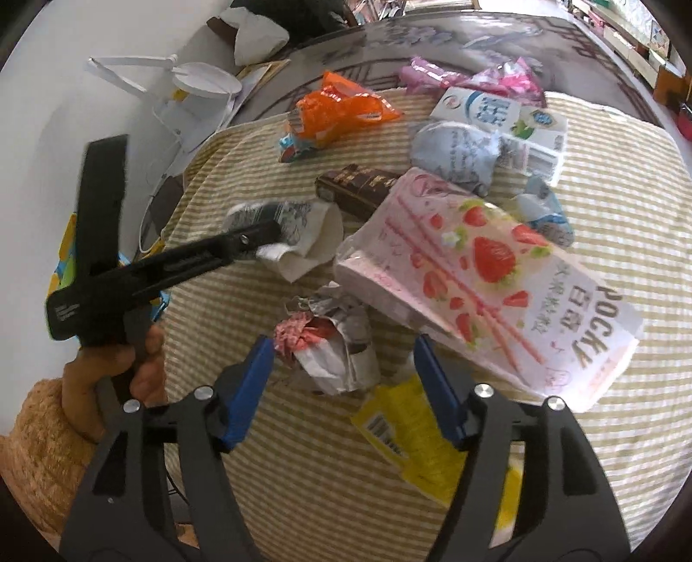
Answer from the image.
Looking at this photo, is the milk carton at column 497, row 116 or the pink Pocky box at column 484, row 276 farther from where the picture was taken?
The milk carton is deeper.

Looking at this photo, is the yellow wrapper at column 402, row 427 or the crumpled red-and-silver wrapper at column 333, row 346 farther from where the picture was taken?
The crumpled red-and-silver wrapper is deeper.

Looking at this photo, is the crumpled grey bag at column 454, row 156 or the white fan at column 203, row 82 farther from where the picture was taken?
The white fan is deeper.

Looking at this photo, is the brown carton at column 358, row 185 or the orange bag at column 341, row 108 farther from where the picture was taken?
The orange bag is deeper.

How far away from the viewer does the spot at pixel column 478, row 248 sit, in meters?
Around 0.113 m.

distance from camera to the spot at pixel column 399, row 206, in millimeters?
137 mm.

